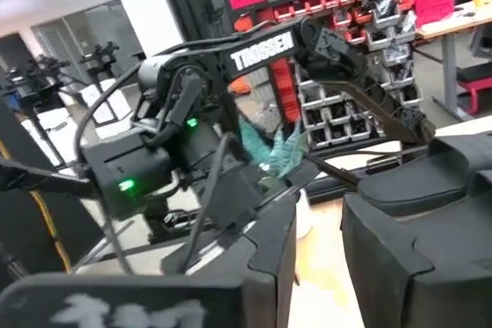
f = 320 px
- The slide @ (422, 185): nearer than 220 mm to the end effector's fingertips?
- no
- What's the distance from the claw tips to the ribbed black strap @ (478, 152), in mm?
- 350 mm
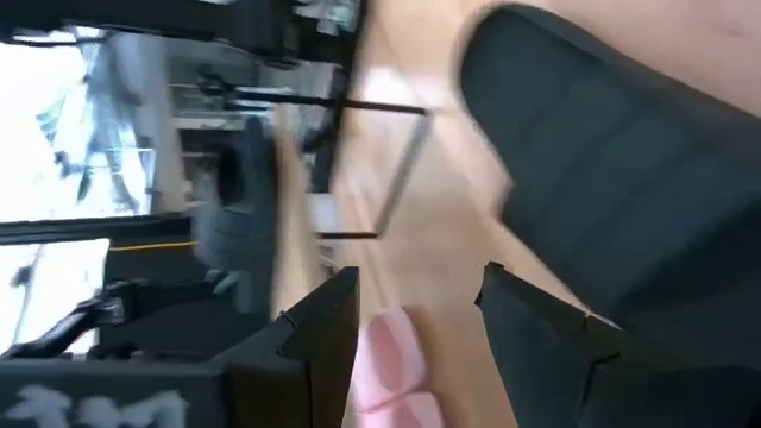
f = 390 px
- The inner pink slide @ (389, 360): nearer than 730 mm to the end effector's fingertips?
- yes
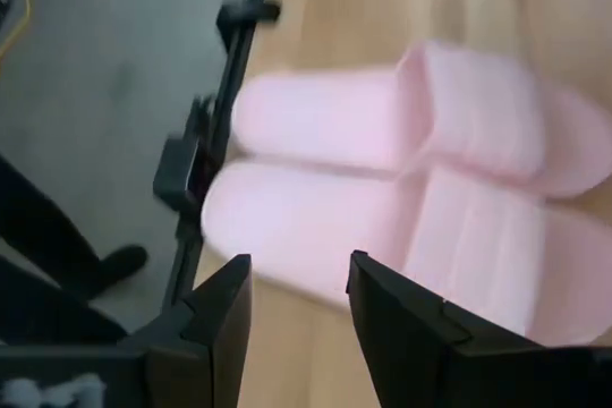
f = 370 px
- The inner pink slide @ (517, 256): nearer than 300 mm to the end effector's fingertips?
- yes
